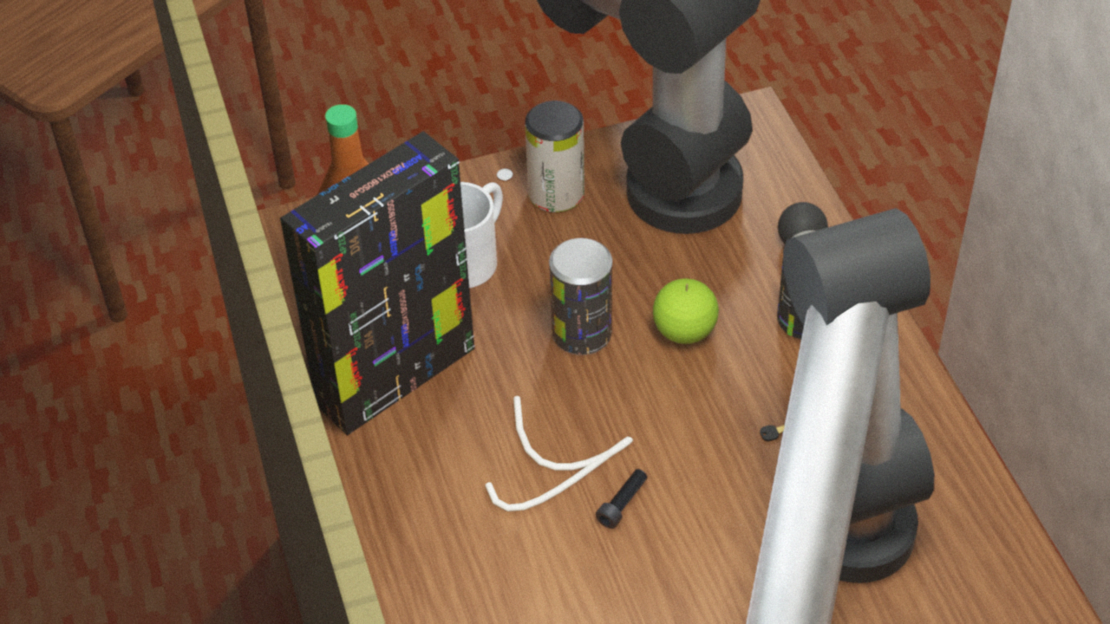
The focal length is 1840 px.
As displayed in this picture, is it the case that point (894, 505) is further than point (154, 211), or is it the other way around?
point (154, 211)

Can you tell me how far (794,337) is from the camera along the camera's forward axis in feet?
6.585

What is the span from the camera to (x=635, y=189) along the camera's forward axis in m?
2.114

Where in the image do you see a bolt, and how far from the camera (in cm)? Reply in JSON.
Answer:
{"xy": [620, 500], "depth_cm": 184.5}

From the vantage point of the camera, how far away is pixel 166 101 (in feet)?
10.718

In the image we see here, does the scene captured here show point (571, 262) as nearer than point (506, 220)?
Yes

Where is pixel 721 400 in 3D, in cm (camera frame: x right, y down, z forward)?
(17.6, 9.4, 195.1)

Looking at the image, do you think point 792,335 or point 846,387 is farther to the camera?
point 792,335

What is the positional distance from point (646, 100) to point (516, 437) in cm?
142.5

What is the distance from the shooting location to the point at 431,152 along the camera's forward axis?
1.795m

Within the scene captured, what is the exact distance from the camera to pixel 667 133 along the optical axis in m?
2.018

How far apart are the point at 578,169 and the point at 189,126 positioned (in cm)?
51.1

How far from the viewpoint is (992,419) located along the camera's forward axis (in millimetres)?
2705

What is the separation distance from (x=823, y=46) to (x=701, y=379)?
150.0 centimetres

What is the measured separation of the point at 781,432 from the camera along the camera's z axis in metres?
1.919

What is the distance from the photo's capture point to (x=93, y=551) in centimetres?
263.4

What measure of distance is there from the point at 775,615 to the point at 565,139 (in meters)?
0.689

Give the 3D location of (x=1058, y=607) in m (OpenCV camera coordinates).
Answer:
(0.485, 0.286, 1.774)
